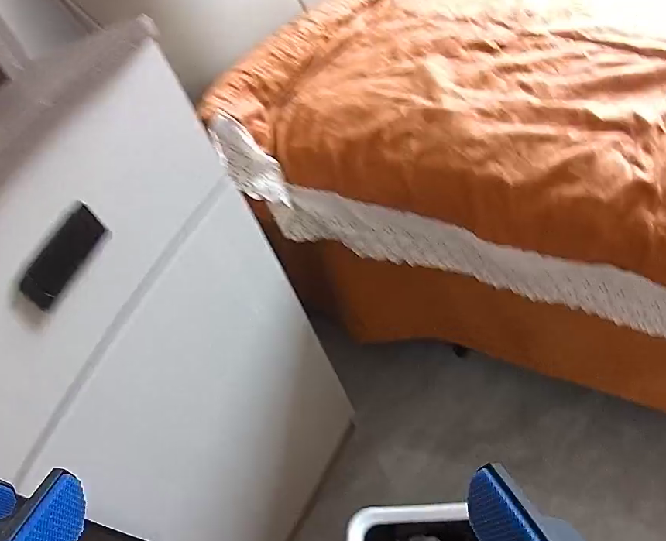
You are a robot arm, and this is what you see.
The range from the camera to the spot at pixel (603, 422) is 75.9 cm.
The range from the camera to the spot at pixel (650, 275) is 45.5 cm.
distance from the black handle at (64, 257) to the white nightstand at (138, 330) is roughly 9.8 cm
